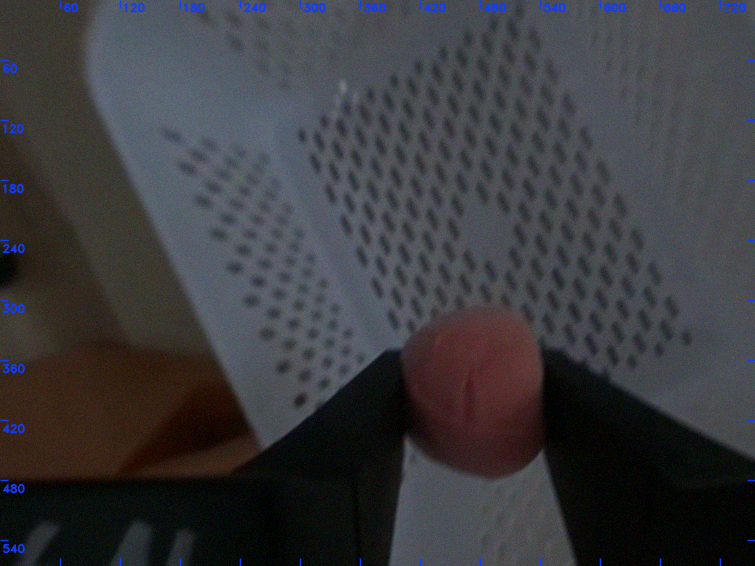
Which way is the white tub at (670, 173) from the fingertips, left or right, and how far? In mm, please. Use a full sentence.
Lining my fingers up with the white tub at (670, 173) takes a sideways move of 76 millimetres to the right.
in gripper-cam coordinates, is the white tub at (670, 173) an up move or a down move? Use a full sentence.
Seen from the hand camera, aiming at the white tub at (670, 173) calls for a shift up.
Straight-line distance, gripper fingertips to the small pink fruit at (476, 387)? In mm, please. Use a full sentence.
The straight-line distance between the gripper tips and the small pink fruit at (476, 387) is 22 millimetres.
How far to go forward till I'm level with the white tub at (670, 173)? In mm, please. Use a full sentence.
For the fingertips to be even with the white tub at (670, 173), the arm must advance 89 millimetres.
